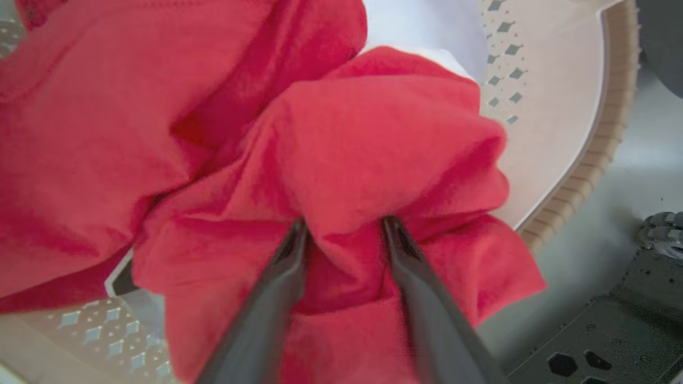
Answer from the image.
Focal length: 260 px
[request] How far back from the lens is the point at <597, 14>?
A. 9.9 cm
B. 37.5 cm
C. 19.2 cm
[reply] A
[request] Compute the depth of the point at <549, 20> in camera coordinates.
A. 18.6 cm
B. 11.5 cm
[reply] B
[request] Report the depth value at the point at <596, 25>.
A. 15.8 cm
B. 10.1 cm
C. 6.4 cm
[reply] B
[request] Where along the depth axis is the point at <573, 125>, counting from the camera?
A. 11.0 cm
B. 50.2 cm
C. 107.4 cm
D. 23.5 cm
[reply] A
